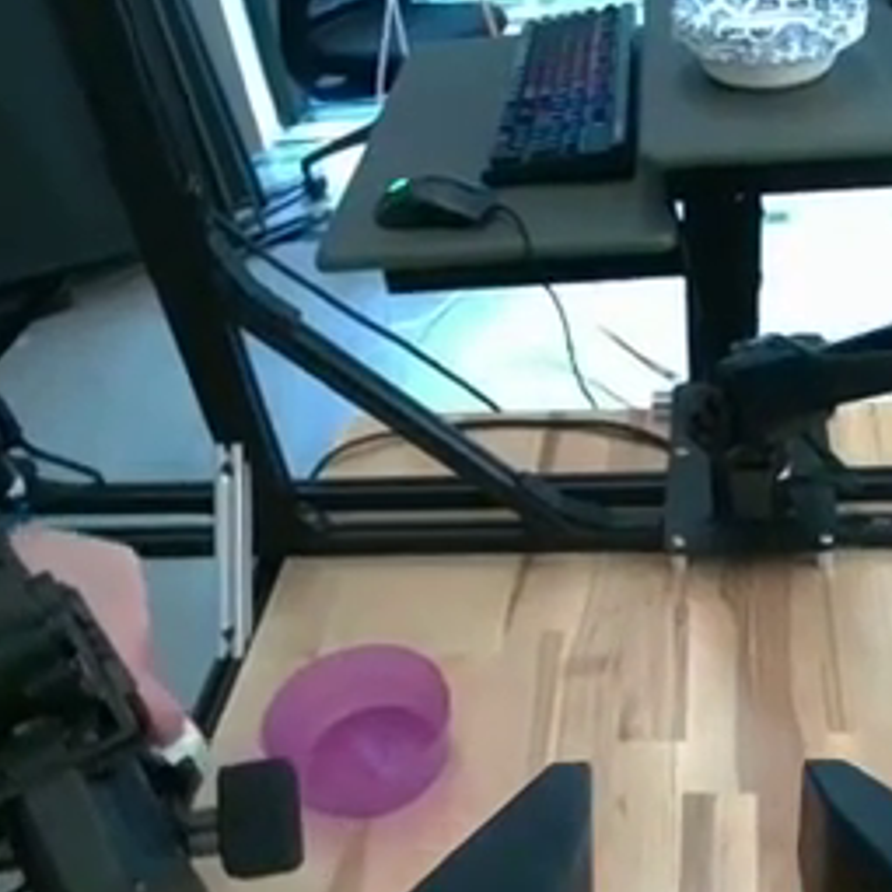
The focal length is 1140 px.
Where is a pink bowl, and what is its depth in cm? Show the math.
Position in the image: (358, 704)
Opposite edges: (264, 731), (446, 731)
Size in the image = 446 − 264 = 182 px
Physical size ≈ 11.6 cm
Depth = focal length × physical size ÷ size in the image = 1140 × 11.6 ÷ 182 = 72.7 cm
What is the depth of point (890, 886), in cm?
7.9
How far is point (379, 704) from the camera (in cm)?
76.8
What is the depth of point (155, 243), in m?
0.71
